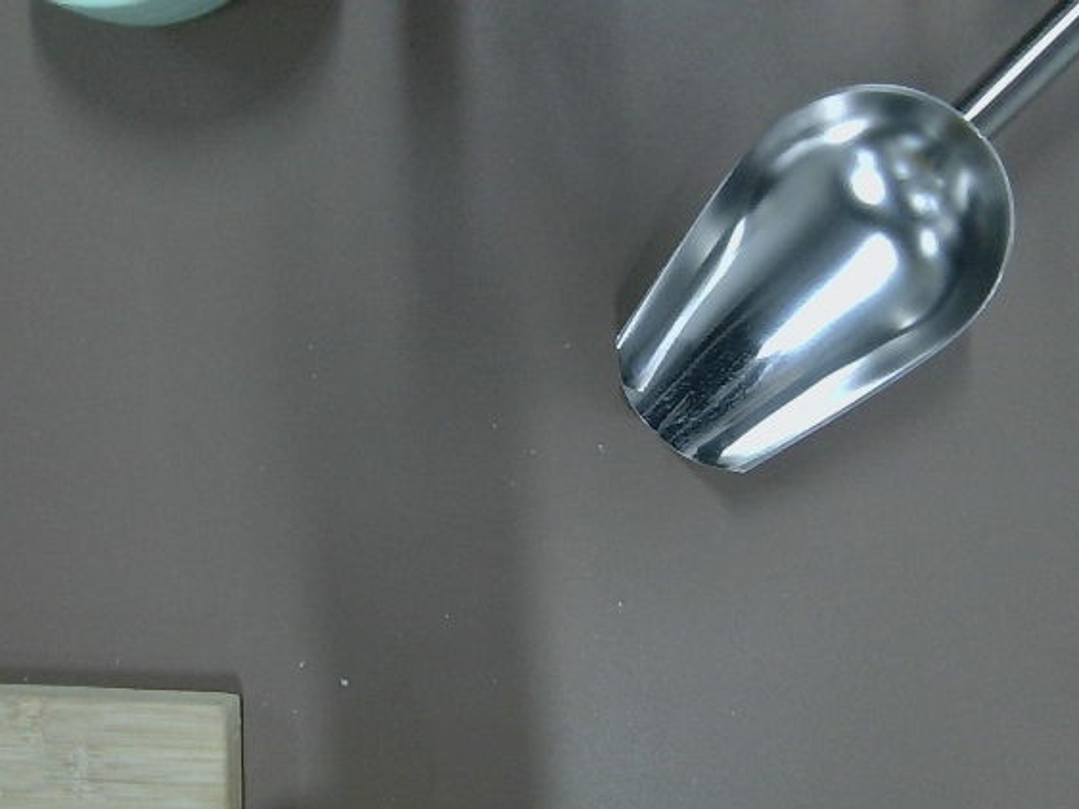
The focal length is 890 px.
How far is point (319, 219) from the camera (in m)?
0.365
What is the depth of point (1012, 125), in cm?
33.7
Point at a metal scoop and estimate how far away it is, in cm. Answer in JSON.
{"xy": [821, 277], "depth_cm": 32.1}
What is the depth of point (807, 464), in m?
0.347
